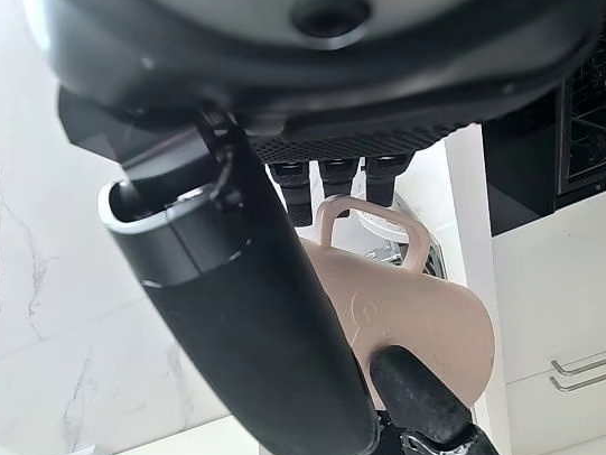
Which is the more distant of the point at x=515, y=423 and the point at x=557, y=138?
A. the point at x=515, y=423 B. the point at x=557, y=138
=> A
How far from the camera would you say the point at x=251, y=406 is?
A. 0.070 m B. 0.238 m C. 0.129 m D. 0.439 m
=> A
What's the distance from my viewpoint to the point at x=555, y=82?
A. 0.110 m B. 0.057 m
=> B
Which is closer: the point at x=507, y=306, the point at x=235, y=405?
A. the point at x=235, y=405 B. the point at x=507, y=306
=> A
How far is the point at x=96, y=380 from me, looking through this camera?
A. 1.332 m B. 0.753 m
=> B
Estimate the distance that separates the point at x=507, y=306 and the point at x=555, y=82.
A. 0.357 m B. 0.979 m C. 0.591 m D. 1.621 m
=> C
